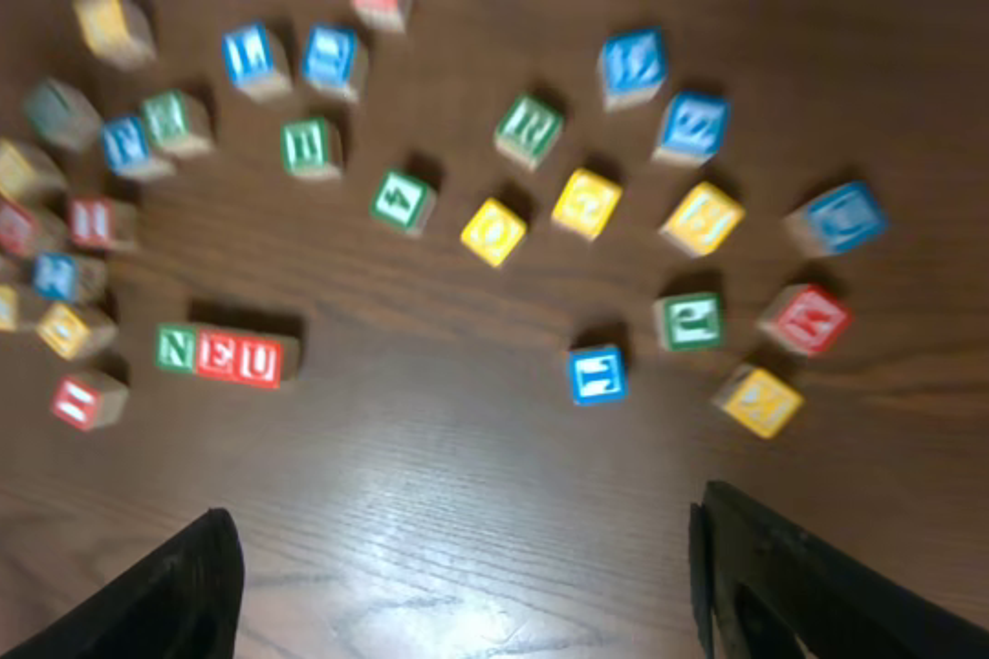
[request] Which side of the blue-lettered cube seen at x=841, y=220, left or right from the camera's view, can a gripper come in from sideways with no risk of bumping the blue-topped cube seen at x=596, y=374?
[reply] right
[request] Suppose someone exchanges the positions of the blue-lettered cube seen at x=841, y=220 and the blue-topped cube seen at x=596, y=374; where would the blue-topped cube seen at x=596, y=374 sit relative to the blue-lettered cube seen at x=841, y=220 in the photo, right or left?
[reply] right
